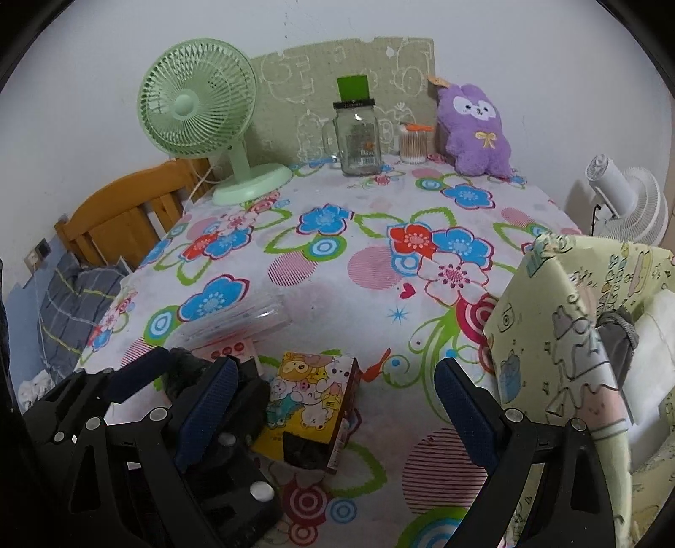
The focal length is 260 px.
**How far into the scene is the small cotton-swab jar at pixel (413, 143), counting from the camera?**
43.0cm or so.

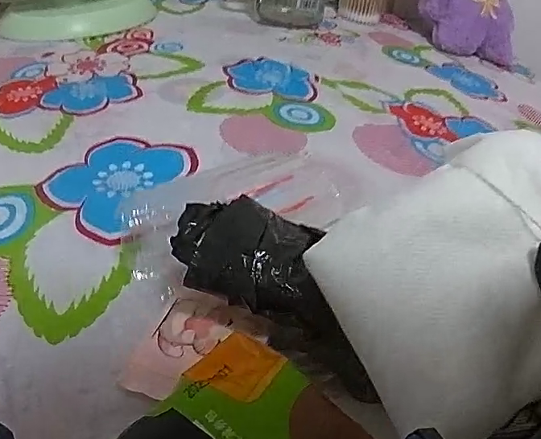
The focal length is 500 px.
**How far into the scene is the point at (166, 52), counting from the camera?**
40.4cm or so.

